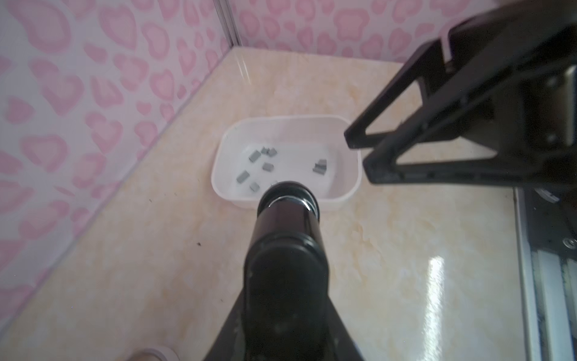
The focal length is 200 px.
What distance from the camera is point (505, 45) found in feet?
0.259

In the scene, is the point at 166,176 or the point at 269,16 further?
the point at 269,16

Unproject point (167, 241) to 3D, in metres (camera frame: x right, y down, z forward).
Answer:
(-0.224, 0.105, 0.370)

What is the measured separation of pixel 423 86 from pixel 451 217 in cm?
27.1

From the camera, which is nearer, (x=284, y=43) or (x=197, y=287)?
(x=197, y=287)

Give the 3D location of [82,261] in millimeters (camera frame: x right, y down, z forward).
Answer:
(-391, 143, 373)

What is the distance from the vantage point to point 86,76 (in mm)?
374

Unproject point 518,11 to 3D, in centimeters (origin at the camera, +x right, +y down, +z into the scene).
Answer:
(9.6, -6.6, 8.8)

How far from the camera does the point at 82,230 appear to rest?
0.416 meters

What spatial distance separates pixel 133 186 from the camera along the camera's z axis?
44.2 centimetres

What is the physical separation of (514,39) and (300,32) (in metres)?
0.642

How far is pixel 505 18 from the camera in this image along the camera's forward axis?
0.092 meters

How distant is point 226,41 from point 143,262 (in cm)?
65.0

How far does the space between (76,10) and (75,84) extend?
0.116 meters

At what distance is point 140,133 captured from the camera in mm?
492

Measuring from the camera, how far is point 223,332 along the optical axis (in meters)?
0.062

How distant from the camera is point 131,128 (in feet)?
1.539

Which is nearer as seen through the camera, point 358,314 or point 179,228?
point 358,314

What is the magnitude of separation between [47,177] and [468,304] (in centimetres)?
70.1

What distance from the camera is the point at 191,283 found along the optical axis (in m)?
0.329

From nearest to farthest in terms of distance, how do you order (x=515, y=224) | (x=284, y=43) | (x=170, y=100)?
1. (x=515, y=224)
2. (x=170, y=100)
3. (x=284, y=43)

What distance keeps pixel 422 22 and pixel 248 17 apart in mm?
478

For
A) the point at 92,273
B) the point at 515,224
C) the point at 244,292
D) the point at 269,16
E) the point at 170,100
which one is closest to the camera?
the point at 244,292
